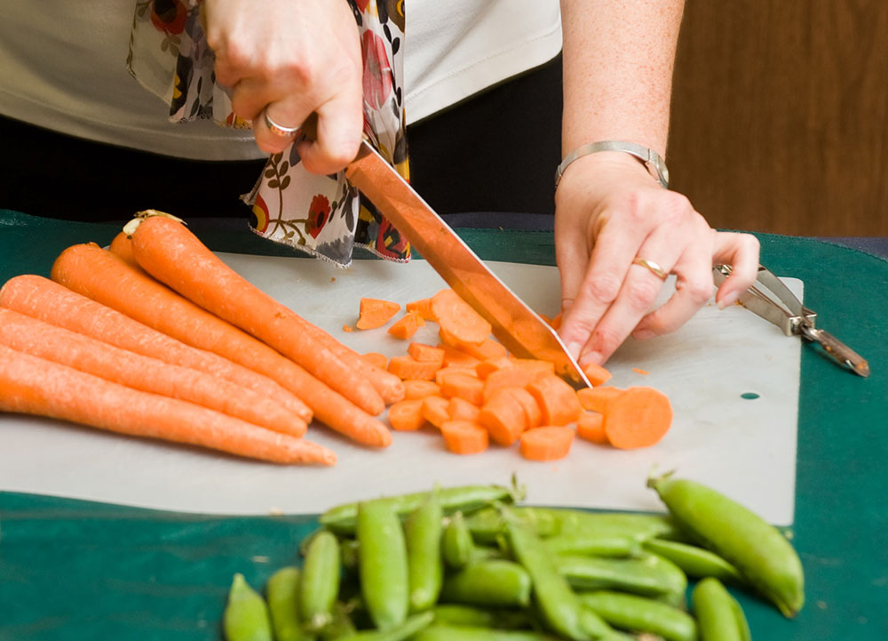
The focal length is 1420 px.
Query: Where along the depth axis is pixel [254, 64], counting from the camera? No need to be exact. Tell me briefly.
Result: Close to 71 cm.
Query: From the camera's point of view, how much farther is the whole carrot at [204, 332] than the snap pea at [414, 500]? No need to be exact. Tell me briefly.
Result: Estimated 15 cm.
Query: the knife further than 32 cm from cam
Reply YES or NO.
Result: YES
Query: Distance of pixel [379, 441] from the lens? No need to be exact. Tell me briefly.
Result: Estimated at 71 cm.
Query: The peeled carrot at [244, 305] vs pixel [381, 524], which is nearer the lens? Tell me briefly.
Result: Pretty sure it's pixel [381, 524].
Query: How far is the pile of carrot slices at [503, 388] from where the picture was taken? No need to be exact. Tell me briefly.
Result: Estimated at 73 cm.
